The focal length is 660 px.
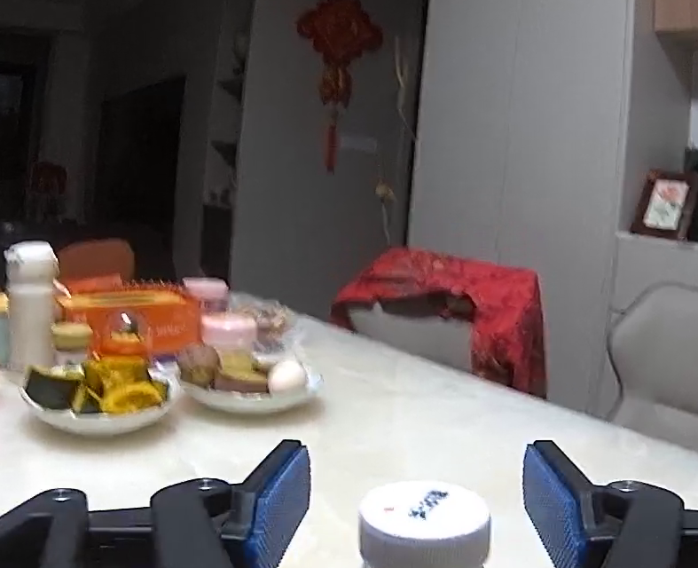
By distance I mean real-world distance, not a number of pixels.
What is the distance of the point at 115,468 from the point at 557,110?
1455mm

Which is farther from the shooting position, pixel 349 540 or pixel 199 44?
pixel 199 44

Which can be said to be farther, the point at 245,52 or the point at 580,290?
the point at 245,52

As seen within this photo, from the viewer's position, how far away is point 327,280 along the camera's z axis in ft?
11.623

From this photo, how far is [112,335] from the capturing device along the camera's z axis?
30.17 inches

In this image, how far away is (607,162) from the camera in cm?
152.3

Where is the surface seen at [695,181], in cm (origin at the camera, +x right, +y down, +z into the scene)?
(84.3, -25.8, 145.8)

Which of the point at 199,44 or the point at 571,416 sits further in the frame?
the point at 199,44

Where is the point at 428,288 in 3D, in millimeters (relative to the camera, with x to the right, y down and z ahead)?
(172, 10, 1433)

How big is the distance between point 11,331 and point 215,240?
8.799ft

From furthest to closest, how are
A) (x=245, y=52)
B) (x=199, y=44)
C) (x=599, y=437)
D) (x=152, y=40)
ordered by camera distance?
(x=152, y=40)
(x=199, y=44)
(x=245, y=52)
(x=599, y=437)

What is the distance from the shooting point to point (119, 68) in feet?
15.770

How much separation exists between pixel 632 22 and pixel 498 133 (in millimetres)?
504

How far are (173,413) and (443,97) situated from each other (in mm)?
1531

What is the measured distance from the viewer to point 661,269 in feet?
4.593

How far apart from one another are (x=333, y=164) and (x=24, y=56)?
3302 mm

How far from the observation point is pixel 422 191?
80.80 inches

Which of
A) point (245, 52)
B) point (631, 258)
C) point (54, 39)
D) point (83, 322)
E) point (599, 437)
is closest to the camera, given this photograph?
point (599, 437)

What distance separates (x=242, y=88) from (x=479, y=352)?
93.13 inches

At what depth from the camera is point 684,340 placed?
1156 mm

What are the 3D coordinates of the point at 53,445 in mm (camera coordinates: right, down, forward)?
(-290, 152, 588)

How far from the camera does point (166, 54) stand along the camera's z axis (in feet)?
13.168

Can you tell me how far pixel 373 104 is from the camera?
3.537 m
